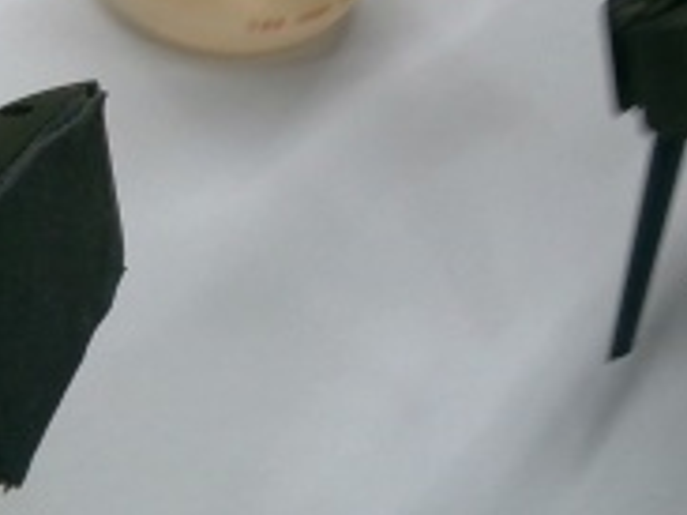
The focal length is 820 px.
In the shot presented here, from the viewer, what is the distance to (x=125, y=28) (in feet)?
0.935

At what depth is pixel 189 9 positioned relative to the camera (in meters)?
0.262

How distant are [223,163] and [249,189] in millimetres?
13

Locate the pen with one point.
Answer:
(647, 238)

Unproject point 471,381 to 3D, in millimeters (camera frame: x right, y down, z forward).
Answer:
(37, 35, 234)

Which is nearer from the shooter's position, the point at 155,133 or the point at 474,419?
the point at 474,419

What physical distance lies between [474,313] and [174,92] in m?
0.123

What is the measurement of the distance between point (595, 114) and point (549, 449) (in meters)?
0.137

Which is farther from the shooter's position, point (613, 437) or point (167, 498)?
point (613, 437)

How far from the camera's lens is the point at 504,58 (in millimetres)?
311

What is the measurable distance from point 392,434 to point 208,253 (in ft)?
0.245

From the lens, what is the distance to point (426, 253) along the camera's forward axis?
0.256m

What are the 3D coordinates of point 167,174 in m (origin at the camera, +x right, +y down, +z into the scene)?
(-0.055, -0.026, 0.254)

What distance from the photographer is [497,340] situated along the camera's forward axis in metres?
0.244

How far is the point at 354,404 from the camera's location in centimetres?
22.4

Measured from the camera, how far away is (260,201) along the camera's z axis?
255mm

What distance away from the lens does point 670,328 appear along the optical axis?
25.7 centimetres

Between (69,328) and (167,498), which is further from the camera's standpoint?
(167,498)
